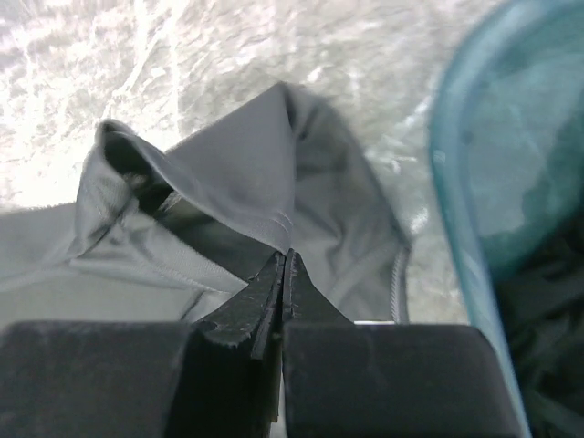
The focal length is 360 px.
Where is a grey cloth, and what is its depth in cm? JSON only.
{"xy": [165, 234], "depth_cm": 18.9}
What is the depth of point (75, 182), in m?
0.25
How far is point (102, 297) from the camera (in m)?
0.26
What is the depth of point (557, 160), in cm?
25.6
